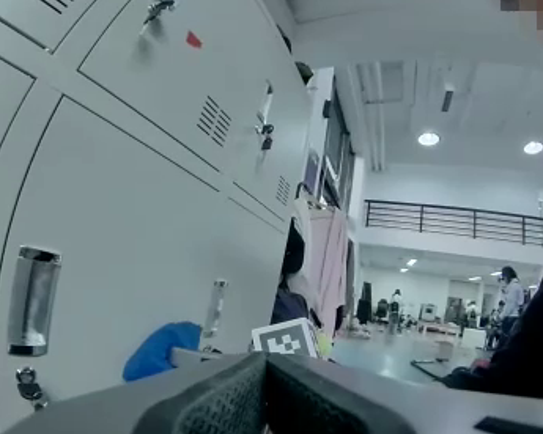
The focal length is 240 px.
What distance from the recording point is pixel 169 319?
31.3 centimetres

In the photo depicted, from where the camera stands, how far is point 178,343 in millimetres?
286

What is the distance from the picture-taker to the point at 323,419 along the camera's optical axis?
64mm

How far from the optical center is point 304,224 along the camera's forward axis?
1.189 m

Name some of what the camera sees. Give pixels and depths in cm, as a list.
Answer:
- cloth (159, 349): 26.9 cm

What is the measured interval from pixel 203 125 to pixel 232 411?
37.1cm

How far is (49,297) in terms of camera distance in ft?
0.562

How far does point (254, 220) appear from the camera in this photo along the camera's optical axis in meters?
0.509

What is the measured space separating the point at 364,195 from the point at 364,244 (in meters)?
1.056

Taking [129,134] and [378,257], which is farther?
[378,257]

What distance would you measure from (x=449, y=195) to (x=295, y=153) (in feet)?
16.926

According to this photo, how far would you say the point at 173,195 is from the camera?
0.316 meters

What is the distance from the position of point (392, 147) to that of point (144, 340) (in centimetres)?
568.0

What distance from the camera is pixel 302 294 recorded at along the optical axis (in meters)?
1.108

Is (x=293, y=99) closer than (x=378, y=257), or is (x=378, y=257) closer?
(x=293, y=99)

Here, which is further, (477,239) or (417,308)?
(417,308)

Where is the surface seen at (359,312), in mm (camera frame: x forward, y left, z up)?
(4768, -1939, -2051)

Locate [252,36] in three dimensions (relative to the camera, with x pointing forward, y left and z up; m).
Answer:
(0.450, 0.037, 0.388)
